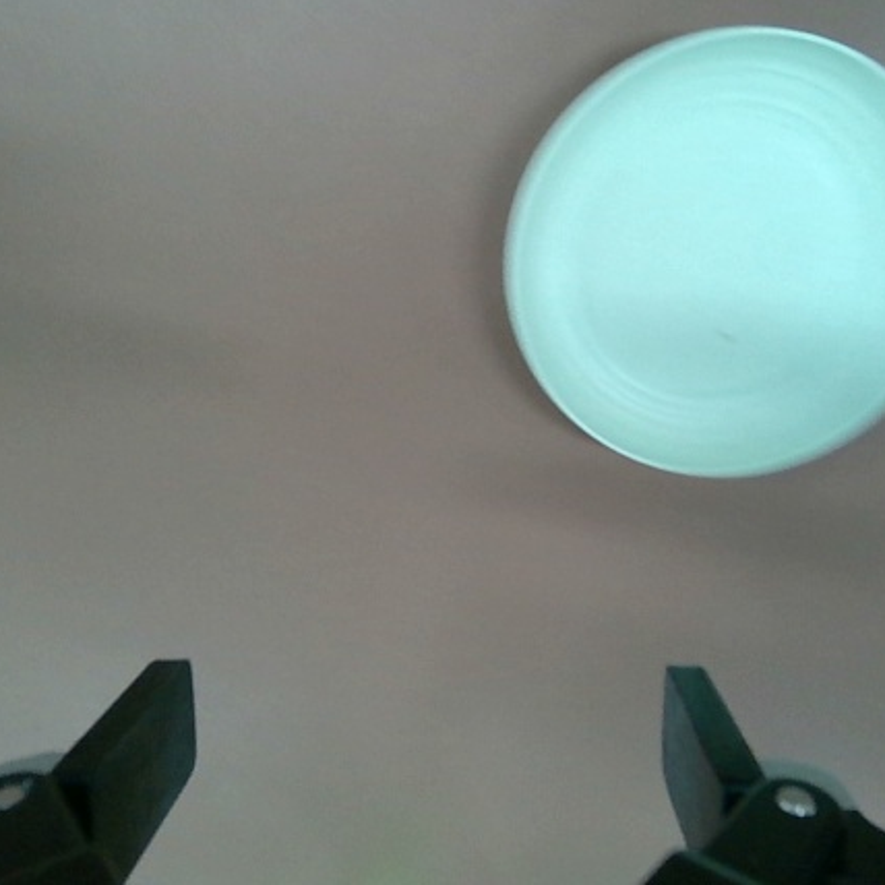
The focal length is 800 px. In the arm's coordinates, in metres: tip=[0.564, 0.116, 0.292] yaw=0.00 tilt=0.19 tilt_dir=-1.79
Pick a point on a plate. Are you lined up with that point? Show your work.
Plate: at (739, 222)
Where the gripper would land: (486, 339)
Gap right in the picture: about 0.133 m
Gap up in the picture: about 0.064 m
Picture right, in the arm's axes = (cos(yaw), sin(yaw)) = (cos(0.00), sin(0.00)) = (1.000, 0.000)
Picture up, in the arm's axes = (-sin(yaw), cos(yaw)) = (0.000, 1.000)
Move = gap right * picture right + gap up * picture up = 0.133 * (1.000, 0.000) + 0.064 * (0.000, 1.000) = (0.133, 0.064) m
Goal = tip + move = (0.564, 0.116) + (0.133, 0.064) = (0.697, 0.180) m
Distance to move = sqrt(0.133^2 + 0.064^2) = 0.148 m
Lined up (within 0.02 m)? 0.148 >= 0.02, so no
